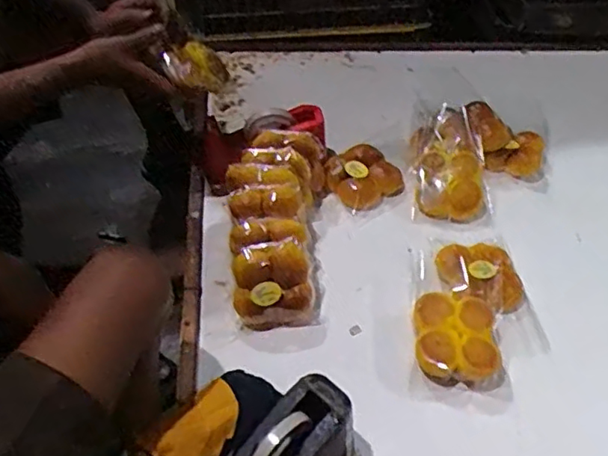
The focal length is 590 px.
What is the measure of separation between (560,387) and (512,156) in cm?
41.7

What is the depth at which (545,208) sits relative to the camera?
0.965 m

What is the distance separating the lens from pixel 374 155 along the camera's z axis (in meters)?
0.974

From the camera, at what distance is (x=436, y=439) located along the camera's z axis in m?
0.700

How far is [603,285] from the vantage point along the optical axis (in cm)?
85.4

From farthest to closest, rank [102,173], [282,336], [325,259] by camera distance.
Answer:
[102,173] > [325,259] > [282,336]

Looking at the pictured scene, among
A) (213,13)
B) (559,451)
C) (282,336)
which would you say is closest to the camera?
(559,451)

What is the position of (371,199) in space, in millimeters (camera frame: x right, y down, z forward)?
(109, -47, 954)

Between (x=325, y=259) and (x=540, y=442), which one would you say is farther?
(x=325, y=259)

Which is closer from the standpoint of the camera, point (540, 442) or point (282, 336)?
point (540, 442)

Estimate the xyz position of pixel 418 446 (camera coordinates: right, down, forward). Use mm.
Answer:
(136, 259, 695)

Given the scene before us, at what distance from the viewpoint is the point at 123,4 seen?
31.71 inches

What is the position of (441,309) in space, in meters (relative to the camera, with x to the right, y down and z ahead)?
(0.182, 0.108, 0.774)

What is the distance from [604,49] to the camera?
1.309m

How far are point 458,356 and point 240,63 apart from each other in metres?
0.756

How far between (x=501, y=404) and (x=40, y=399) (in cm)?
53.0

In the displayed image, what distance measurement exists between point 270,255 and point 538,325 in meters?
0.382

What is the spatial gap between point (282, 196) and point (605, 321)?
1.612 ft

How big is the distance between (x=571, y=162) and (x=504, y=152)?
0.134 meters

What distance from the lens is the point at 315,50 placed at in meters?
1.271

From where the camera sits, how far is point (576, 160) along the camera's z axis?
1.038m

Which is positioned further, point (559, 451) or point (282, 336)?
point (282, 336)

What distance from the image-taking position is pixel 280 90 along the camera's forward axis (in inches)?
48.61
